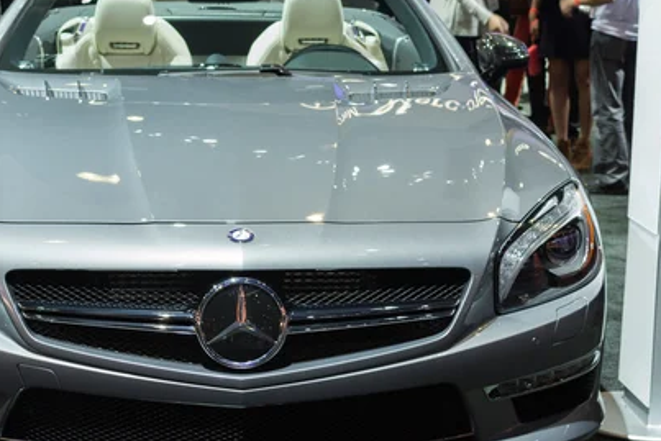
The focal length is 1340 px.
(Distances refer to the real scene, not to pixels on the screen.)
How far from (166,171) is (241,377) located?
513 millimetres

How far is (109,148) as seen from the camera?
290 cm

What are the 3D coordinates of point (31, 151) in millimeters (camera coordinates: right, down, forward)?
(-643, -149, 2881)

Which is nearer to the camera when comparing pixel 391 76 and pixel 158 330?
pixel 158 330

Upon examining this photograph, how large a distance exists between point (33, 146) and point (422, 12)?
4.75 feet

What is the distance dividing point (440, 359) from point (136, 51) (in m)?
1.79

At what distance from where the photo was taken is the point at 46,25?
427 centimetres

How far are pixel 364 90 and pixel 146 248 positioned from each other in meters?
1.07

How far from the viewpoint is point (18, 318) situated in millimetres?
2508

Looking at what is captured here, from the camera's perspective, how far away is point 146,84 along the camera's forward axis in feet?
11.2

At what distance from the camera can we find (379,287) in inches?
102

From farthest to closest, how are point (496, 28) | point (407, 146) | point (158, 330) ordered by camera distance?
point (496, 28) → point (407, 146) → point (158, 330)

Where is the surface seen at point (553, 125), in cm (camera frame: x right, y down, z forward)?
(135, -58, 822)

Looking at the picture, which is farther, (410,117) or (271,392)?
(410,117)

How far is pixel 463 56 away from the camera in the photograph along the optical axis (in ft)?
12.3

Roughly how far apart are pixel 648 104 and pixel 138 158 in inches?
50.9

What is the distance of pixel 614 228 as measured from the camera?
6.07 metres

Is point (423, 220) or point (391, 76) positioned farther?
point (391, 76)

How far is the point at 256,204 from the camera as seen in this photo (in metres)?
2.67

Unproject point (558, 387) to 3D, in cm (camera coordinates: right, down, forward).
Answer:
(47, 34, 278)

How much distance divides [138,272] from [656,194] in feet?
4.57

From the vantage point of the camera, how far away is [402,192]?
2.75 metres

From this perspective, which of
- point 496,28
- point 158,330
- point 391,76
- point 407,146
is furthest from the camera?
point 496,28
